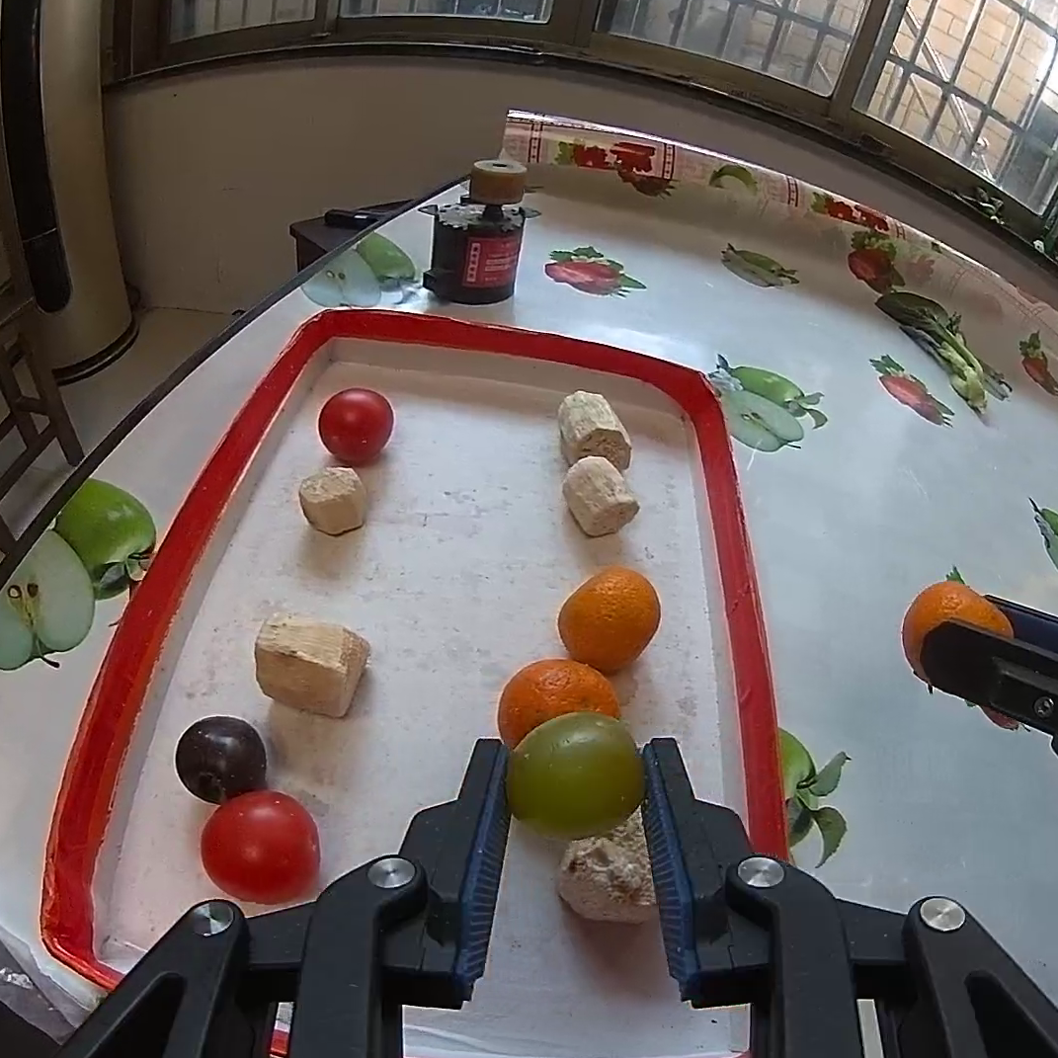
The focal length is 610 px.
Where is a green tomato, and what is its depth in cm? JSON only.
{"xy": [573, 778], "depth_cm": 10.9}
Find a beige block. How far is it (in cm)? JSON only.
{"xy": [309, 662], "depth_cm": 16.2}
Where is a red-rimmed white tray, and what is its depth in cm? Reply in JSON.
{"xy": [457, 573], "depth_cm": 22.5}
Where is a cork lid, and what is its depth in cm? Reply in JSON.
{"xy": [496, 181], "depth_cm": 29.2}
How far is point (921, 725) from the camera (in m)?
0.228
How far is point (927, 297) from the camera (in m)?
0.504
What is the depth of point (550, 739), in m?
0.114
